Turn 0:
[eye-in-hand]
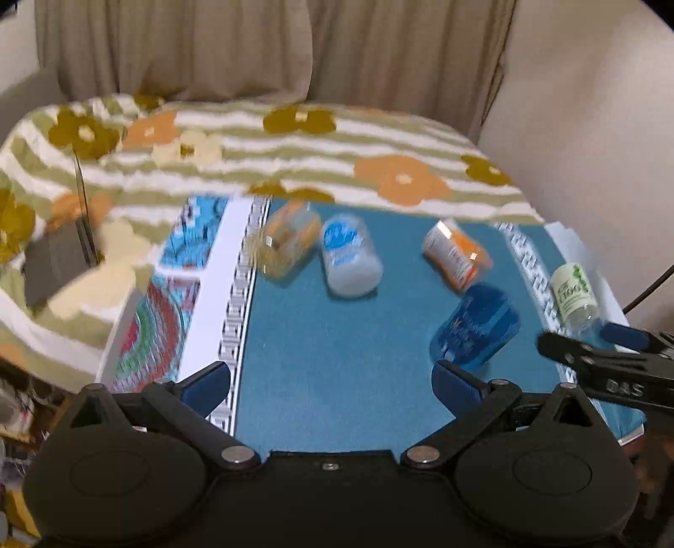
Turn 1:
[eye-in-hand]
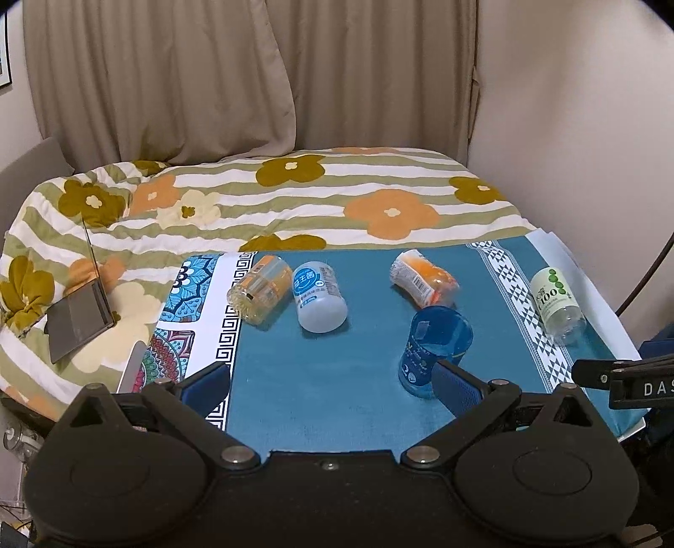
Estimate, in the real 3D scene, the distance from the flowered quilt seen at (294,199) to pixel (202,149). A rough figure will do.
74cm

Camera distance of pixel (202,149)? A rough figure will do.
136cm

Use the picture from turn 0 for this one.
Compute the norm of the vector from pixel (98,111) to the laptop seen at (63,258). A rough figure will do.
84cm

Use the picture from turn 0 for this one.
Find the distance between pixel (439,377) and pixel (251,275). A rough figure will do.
28cm

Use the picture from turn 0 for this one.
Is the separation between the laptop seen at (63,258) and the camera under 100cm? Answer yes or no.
Yes

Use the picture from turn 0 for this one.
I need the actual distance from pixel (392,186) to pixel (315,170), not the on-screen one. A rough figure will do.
22cm

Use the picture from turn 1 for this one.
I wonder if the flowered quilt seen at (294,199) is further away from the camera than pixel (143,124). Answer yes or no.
No

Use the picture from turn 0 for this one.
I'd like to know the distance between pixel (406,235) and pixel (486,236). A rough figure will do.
15cm

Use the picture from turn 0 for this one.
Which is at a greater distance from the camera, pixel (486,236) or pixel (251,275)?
Pixel (486,236)

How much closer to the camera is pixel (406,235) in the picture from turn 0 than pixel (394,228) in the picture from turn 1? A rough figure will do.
45cm

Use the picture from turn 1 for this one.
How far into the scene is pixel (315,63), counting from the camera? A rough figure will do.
113cm

